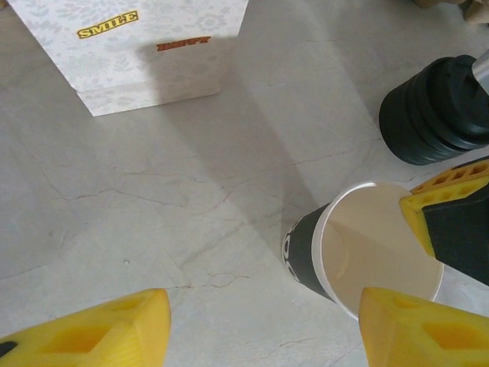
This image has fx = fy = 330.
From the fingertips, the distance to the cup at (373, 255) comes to 19.4 centimetres.
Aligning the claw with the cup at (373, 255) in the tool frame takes 9.0 centimetres to the right and 9.6 centimetres down.
